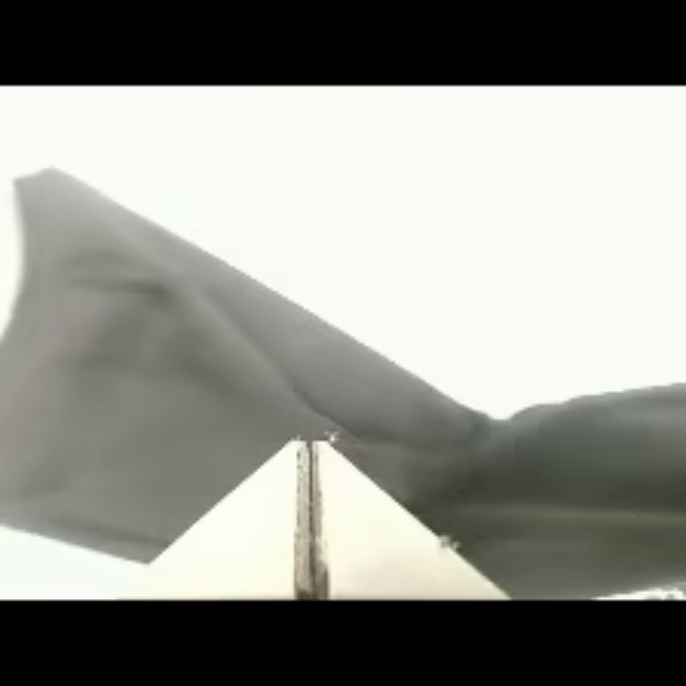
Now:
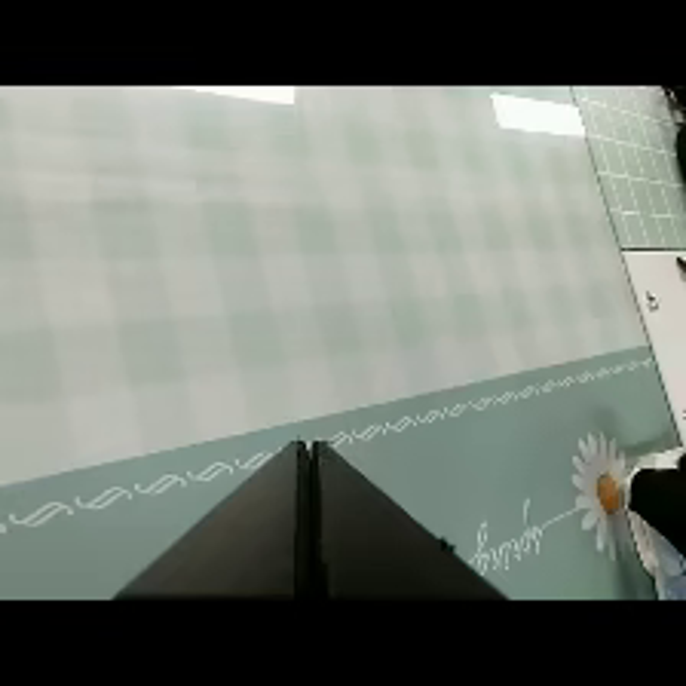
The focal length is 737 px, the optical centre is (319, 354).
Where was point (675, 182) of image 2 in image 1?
out of view
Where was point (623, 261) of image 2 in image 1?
out of view
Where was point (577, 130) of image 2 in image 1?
out of view
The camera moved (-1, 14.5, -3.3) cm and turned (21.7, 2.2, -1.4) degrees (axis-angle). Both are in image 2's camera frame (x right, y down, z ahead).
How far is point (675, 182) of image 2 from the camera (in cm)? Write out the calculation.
Match in image 1: out of view, so can't triangulate
Depth ~ 100.2 cm
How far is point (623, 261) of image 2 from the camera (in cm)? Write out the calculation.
Match in image 1: out of view, so can't triangulate
Depth ~ 85.0 cm
